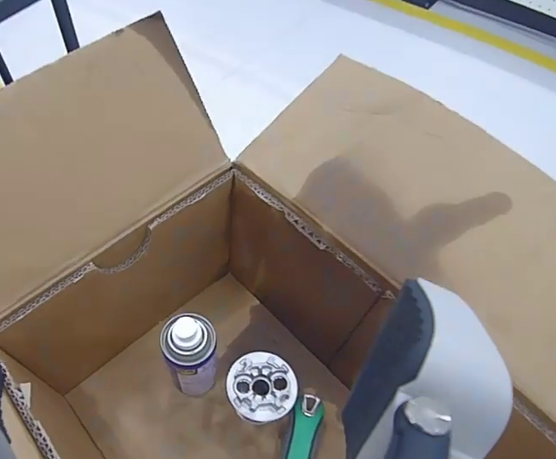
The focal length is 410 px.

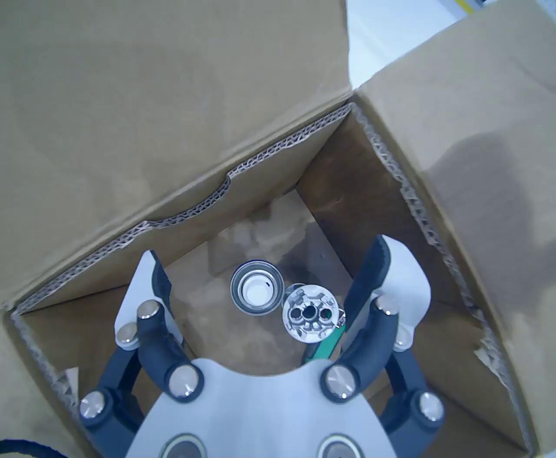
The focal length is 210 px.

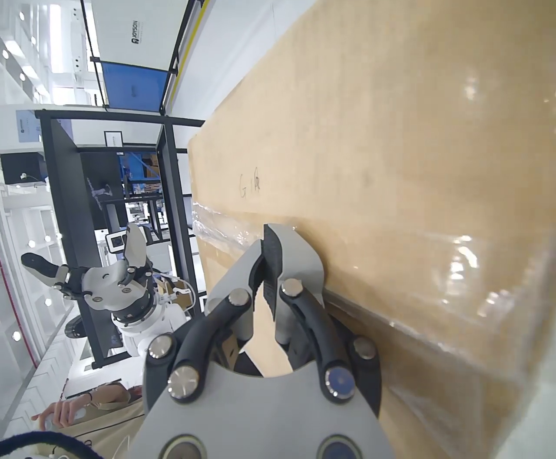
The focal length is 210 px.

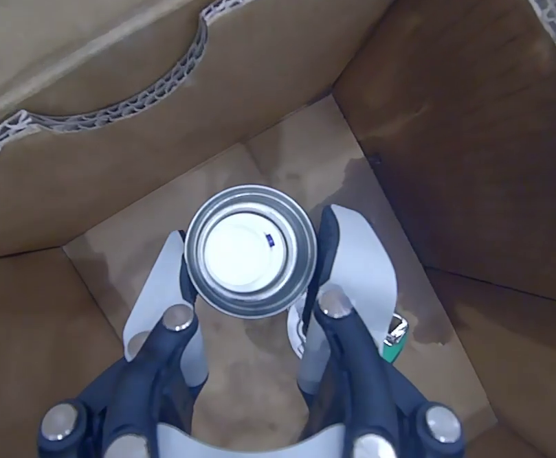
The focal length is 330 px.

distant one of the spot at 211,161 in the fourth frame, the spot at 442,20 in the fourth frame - The spot at 211,161 in the fourth frame.
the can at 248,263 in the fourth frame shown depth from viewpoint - 10.3 centimetres.
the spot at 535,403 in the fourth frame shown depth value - 20.0 centimetres.
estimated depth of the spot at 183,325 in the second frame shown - 24.6 centimetres.
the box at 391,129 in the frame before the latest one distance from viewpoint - 6.5 centimetres.
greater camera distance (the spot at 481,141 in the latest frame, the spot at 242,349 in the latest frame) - The spot at 242,349 in the latest frame.
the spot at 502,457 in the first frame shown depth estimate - 28.3 centimetres.
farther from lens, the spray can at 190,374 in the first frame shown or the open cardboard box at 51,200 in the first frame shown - The spray can.
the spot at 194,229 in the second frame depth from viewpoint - 17.2 centimetres.
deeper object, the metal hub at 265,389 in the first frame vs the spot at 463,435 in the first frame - The metal hub at 265,389 in the first frame.
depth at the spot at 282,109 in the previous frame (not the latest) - 10.6 centimetres.
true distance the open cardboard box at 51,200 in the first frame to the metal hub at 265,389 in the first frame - 22.1 centimetres.
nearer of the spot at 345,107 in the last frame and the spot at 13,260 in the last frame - The spot at 13,260 in the last frame.
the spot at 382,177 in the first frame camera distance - 30.4 centimetres.
